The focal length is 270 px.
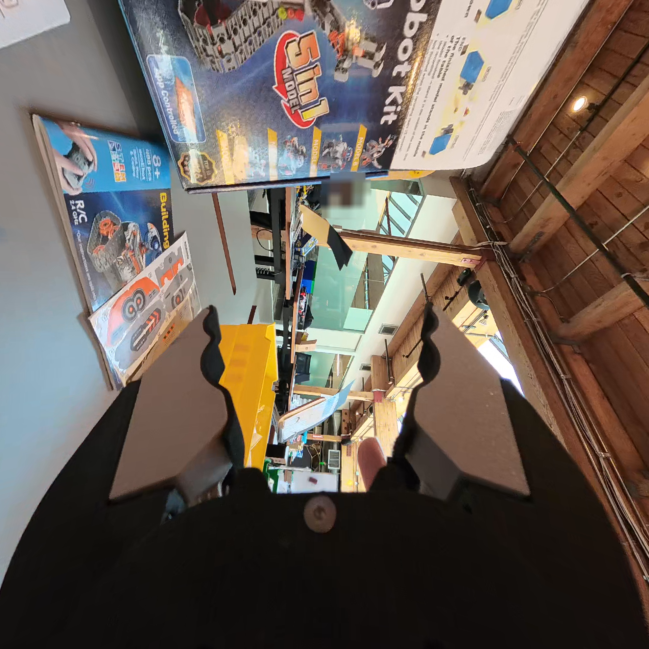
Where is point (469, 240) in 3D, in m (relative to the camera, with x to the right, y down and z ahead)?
(1.930, -1.127, 3.637)

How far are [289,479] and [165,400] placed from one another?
12.966 ft

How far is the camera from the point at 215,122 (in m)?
0.218

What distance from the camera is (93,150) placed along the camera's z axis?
17.0 centimetres

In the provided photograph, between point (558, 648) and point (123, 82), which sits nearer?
point (558, 648)

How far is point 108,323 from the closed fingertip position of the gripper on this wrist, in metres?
0.169

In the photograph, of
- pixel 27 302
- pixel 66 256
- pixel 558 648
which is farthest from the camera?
pixel 66 256

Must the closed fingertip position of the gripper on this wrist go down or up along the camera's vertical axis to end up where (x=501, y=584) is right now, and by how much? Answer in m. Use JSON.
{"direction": "down", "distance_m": 0.053}

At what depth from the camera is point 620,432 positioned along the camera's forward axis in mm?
2141

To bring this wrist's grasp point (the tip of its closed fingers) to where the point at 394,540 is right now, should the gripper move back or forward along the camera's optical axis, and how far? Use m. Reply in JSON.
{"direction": "back", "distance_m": 0.106}

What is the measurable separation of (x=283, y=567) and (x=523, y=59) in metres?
0.514

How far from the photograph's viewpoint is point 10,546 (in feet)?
0.506

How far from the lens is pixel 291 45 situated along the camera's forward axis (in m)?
0.195

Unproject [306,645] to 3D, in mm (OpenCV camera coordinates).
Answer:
(-2, 44, 37)

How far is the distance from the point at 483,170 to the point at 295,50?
529.3 centimetres

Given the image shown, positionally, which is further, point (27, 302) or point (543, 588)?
point (27, 302)

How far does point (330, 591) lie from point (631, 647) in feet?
0.143

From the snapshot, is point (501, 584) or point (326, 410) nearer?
point (501, 584)

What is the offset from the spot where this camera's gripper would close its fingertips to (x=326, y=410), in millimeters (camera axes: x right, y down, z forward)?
(11, 451, 1233)

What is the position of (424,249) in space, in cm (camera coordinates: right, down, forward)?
(118.8, -89.4, 325.0)

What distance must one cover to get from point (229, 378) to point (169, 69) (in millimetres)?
306

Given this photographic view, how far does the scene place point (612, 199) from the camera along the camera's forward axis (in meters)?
2.446

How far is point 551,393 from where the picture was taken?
2282mm

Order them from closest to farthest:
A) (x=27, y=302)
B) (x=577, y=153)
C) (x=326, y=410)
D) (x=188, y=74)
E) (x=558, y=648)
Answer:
(x=558, y=648), (x=27, y=302), (x=188, y=74), (x=326, y=410), (x=577, y=153)

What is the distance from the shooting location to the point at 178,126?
0.213m

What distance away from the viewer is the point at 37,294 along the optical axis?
0.151 meters

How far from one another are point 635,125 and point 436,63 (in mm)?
3307
